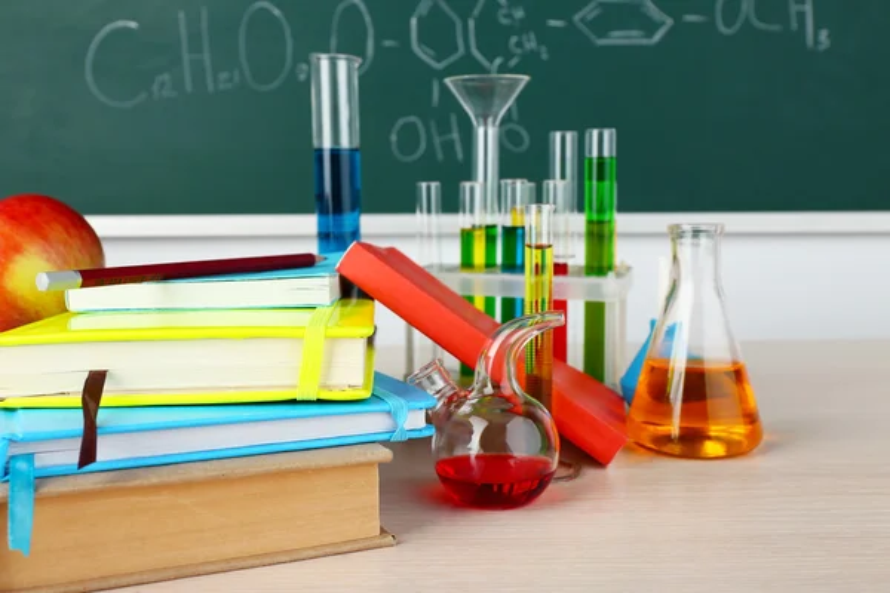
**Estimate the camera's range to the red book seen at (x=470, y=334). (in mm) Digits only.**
732

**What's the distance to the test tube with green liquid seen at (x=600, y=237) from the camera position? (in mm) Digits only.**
916

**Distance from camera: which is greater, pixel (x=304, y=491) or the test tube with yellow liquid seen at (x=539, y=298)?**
test tube with yellow liquid seen at (x=539, y=298)

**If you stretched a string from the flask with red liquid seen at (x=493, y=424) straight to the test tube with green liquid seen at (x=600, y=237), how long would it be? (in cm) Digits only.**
25.8

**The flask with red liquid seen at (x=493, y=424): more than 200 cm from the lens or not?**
no

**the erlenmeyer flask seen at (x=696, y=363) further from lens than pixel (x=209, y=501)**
yes

